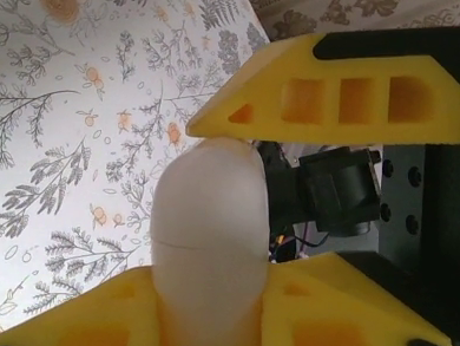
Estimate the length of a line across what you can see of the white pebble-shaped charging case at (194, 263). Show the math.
Physical span ~ 2.0 cm
Endpoints: (153, 265), (268, 260)
Span in the image = sqrt((268 - 153)**2 + (265 - 260)**2) = 115 px
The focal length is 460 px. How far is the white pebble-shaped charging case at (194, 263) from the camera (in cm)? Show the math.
Depth = focal length * physical span / span in the image = 460 * 2.0 / 115 = 8.0 cm
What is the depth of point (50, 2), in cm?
37.0
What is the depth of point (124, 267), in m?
0.361
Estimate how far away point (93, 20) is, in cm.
40.6
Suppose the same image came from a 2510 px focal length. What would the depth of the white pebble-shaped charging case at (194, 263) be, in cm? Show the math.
Depth = focal length * physical span / span in the image = 2510 * 2.0 / 115 = 43.7 cm
